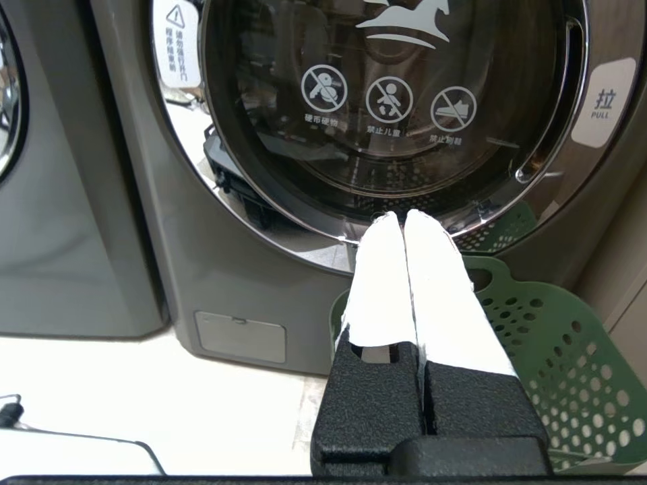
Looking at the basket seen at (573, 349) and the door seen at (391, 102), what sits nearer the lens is the door.
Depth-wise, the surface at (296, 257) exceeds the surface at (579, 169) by 13.2 centimetres.
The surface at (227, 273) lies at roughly 69.7 centimetres from the camera.
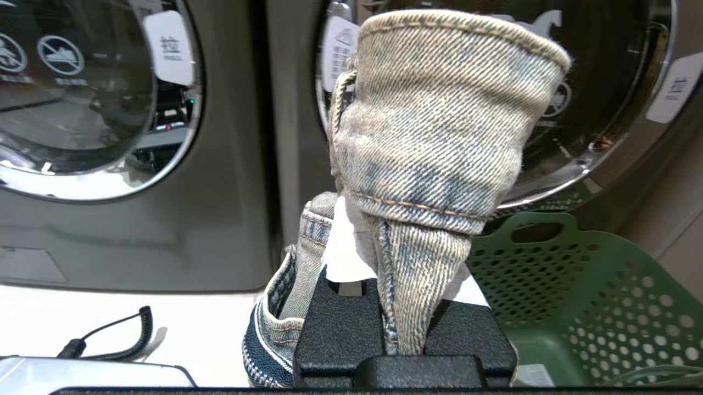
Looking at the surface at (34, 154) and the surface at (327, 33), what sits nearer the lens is the surface at (327, 33).
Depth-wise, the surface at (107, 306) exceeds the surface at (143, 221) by 11.9 centimetres.
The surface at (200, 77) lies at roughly 53.4 centimetres from the camera.
